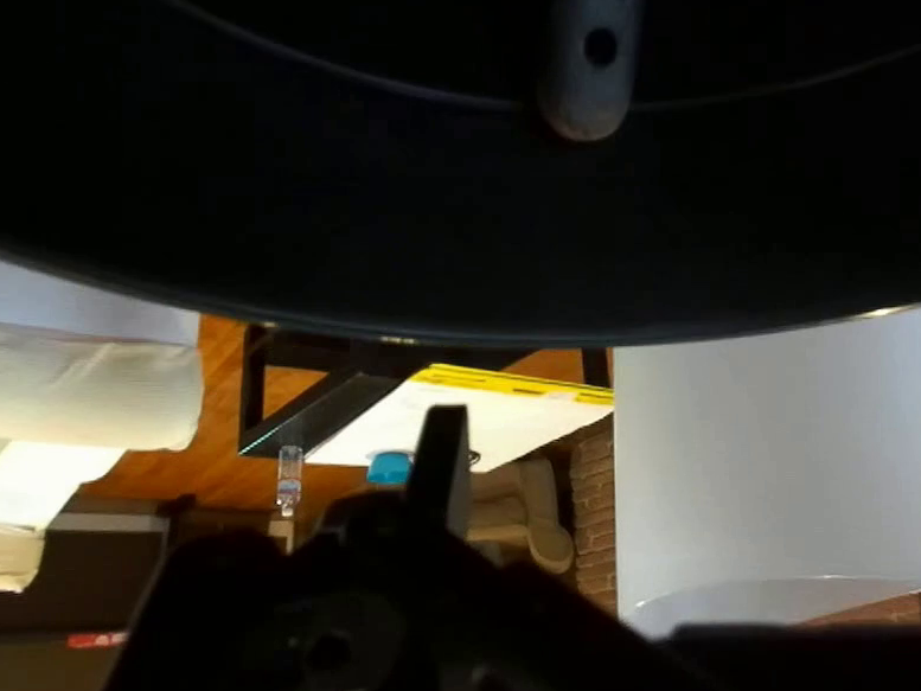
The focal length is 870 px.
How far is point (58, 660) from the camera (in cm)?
364.7
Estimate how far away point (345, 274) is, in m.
0.193
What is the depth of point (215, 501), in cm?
416.8
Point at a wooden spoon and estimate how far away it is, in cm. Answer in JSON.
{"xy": [593, 88], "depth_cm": 20.9}
